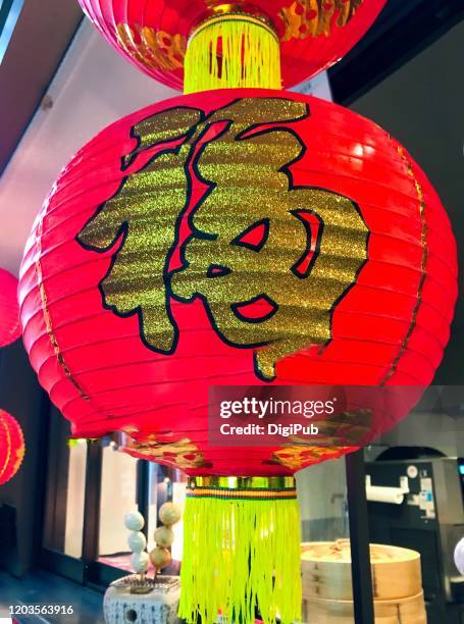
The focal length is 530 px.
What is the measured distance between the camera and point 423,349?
41 centimetres

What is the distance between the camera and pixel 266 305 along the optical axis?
33 centimetres

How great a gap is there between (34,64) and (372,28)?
0.97 m

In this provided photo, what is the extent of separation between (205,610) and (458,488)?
127 cm

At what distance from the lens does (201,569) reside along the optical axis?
41cm

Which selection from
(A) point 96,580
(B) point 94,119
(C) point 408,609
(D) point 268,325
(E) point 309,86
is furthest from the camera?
(A) point 96,580

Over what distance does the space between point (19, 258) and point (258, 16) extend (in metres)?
2.65

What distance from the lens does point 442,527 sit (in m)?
1.42

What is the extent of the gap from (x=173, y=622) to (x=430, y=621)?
783 mm

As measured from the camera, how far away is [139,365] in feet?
1.18

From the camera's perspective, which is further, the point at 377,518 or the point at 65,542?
the point at 65,542

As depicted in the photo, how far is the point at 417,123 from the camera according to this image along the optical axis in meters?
1.37

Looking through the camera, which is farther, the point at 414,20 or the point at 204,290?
the point at 414,20

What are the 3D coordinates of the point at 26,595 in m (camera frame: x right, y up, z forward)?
(-1.10, -1.52, 2.86)

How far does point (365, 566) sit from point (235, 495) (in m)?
0.89

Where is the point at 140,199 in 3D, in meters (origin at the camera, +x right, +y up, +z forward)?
(-0.06, 0.08, 0.37)

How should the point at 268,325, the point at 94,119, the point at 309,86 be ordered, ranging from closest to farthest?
the point at 268,325 < the point at 309,86 < the point at 94,119

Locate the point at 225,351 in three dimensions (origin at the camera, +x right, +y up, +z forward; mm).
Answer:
(-4, -25, 341)

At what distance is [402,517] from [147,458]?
128 cm

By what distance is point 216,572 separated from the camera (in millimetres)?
403

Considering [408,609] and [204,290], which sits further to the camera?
[408,609]

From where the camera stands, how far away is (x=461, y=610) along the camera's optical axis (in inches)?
48.6

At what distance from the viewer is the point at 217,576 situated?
15.8 inches
